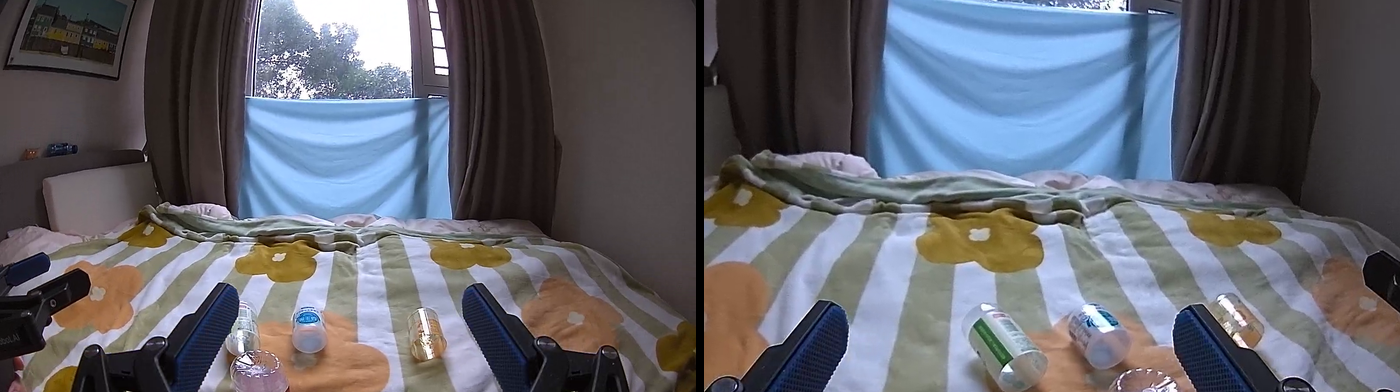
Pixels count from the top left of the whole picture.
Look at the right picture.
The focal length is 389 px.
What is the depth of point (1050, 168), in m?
1.273
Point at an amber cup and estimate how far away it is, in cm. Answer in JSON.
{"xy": [1239, 319], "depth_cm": 45.1}
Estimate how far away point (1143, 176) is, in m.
1.340
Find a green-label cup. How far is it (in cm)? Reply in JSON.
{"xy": [1006, 345], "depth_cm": 38.4}
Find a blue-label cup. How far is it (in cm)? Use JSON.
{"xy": [1097, 334], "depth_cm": 42.0}
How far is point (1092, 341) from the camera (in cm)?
41.9
